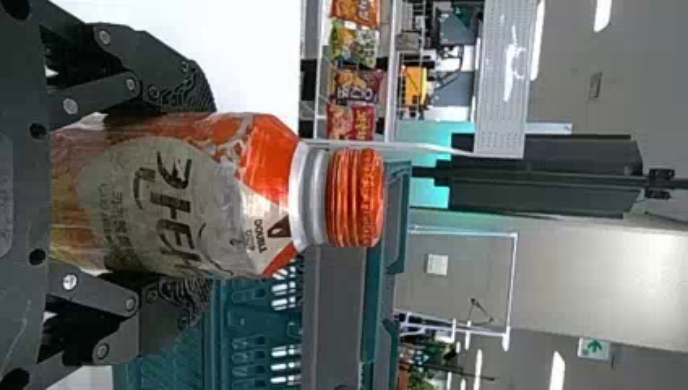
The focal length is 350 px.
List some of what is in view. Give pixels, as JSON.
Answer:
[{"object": "orange bottle", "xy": [163, 195]}]

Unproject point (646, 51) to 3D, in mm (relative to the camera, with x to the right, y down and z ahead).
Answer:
(2558, -1204, 2945)

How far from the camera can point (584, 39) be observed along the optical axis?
386.5 cm

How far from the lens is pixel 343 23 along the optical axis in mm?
1483

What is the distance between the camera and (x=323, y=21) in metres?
1.41

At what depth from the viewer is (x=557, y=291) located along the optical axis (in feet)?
6.95

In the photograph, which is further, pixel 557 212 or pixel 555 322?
pixel 555 322

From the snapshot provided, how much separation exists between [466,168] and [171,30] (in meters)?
1.25

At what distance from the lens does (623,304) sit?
6.656ft

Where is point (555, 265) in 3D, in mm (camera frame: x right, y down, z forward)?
(1276, 435, 2104)

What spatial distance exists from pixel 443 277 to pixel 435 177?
103.4 centimetres

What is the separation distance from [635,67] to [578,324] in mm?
2379

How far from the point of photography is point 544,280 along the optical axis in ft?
6.99

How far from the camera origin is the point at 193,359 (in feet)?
1.03

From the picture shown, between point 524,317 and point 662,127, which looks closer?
point 524,317

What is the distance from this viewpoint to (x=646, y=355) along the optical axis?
2474mm

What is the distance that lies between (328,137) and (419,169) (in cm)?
40.9

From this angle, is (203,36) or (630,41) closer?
(203,36)
